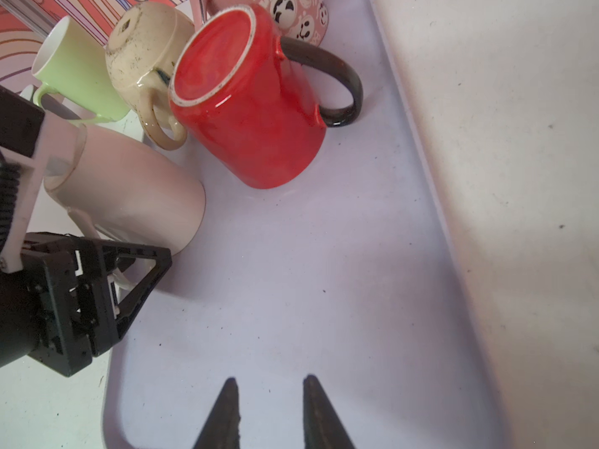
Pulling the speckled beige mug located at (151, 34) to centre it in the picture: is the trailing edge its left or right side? left
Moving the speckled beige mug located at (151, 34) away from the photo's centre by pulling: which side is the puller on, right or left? left
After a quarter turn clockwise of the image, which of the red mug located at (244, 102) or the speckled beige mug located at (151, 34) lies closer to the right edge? the speckled beige mug
